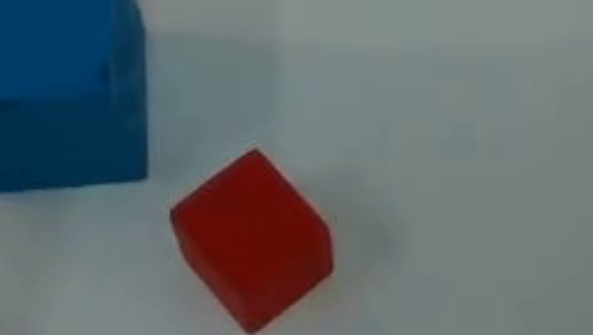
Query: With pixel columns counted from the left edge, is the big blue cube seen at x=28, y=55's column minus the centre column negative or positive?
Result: Negative
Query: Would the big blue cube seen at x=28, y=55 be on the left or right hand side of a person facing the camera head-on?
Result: Right
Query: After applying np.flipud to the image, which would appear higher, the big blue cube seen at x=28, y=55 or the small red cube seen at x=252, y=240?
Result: The small red cube
